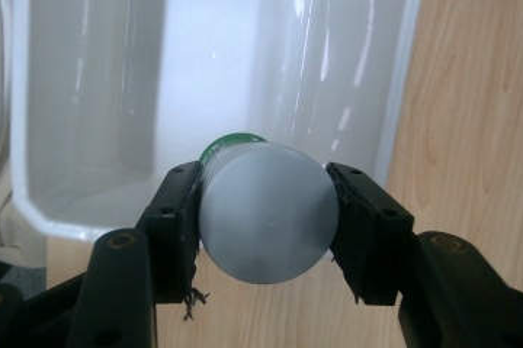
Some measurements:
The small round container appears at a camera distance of 3 inches.
